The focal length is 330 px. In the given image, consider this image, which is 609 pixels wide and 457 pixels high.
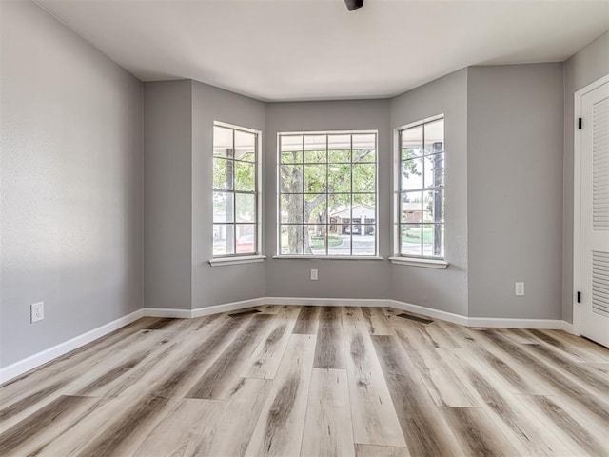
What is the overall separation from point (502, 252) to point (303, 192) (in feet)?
7.49

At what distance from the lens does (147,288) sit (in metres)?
3.58

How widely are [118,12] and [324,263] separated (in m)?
3.05

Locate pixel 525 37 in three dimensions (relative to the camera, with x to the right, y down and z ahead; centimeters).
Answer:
(181, -156, 270)

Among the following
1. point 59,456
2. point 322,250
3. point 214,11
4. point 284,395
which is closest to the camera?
point 59,456

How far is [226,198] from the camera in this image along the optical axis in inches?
152

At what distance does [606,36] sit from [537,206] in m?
1.43

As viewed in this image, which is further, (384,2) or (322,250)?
(322,250)

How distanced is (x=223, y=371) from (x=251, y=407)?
0.50 metres

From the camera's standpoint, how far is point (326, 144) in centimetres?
414

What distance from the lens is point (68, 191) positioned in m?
2.59

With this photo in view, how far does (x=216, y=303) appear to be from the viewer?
146 inches

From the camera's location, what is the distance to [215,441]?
1.50 meters

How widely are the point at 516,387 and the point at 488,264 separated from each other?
1467 millimetres

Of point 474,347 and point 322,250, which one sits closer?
point 474,347

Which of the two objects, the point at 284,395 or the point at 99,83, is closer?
the point at 284,395

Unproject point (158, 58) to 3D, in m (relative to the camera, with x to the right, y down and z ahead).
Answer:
(-1.35, -1.57, 3.04)

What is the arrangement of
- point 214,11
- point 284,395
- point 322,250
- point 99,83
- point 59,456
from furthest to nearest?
point 322,250 > point 99,83 > point 214,11 > point 284,395 > point 59,456

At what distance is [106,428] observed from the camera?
5.22 feet

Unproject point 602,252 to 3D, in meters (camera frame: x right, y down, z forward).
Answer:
(2.45, 0.20, 2.70)

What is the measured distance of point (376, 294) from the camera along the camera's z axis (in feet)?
13.2

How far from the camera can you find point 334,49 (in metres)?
2.85

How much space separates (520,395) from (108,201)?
3.51 m
